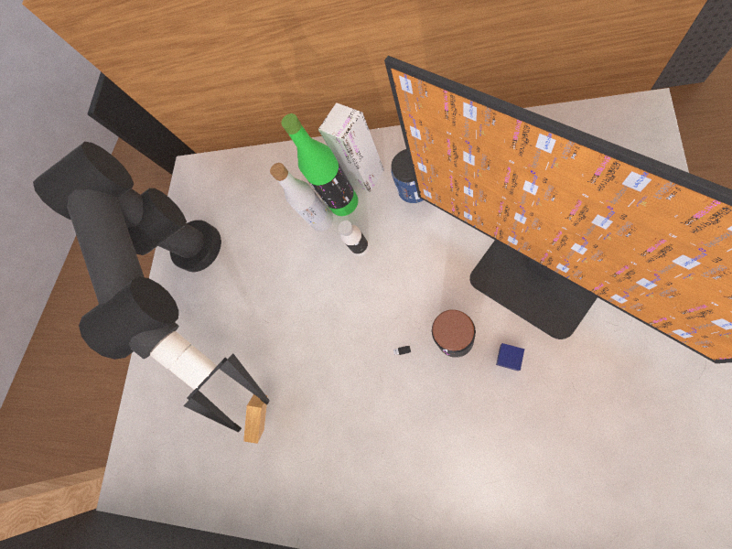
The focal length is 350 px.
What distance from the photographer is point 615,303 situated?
580mm

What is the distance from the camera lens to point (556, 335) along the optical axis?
0.675 meters

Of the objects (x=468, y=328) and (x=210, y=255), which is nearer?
(x=468, y=328)

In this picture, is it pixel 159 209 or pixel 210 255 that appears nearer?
pixel 159 209

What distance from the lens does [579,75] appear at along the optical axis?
828mm

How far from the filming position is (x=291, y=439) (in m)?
0.759

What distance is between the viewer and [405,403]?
0.720m

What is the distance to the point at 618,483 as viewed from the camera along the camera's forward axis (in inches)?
23.49

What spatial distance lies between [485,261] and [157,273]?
33.99 inches

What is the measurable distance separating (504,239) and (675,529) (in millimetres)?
532

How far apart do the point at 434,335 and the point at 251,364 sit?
46.1cm

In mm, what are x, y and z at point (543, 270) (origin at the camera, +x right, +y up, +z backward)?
(339, 8, -680)

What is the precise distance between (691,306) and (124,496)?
3.750 ft

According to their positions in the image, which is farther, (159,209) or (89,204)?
(159,209)

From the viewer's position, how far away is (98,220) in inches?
25.54

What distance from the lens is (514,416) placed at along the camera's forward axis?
2.176 feet

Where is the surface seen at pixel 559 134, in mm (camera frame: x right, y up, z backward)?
(192, 139, -352)

